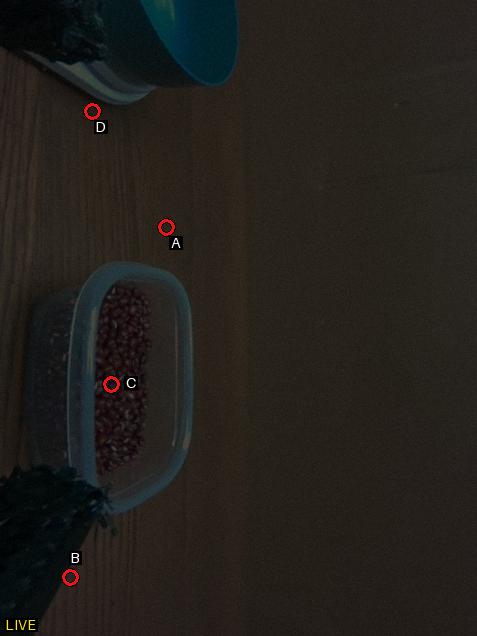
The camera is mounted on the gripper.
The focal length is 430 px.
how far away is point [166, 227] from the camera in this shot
Close to 44.5 centimetres.
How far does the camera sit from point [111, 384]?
Estimated at 30.7 centimetres.
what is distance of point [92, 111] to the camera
Maybe 34.6 centimetres.
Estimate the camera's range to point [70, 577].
It's roughly 33.8 centimetres from the lens.
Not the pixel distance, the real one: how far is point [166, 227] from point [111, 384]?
Roughly 19.9 centimetres in a straight line.
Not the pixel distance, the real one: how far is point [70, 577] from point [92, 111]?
About 36.4 centimetres apart.
